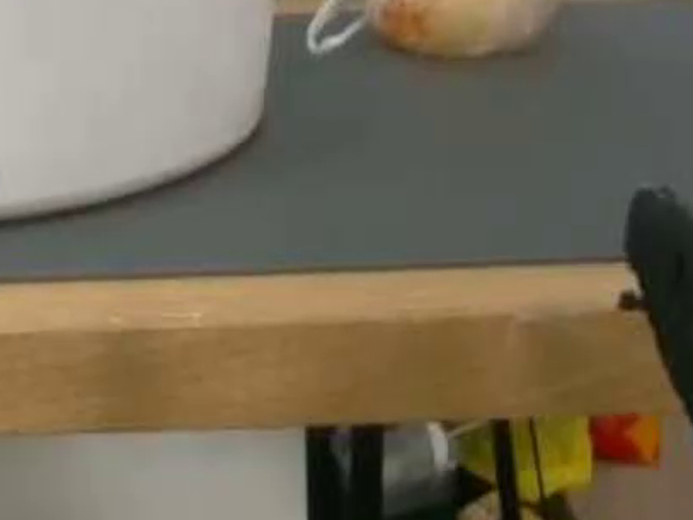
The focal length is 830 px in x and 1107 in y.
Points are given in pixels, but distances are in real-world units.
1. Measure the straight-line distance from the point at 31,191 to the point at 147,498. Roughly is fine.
Around 796 mm
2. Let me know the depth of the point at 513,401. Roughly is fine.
Around 219 mm
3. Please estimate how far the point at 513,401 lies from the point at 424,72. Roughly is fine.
Around 226 mm
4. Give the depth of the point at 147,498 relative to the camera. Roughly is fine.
Around 994 mm
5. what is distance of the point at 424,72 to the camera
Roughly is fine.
Around 422 mm
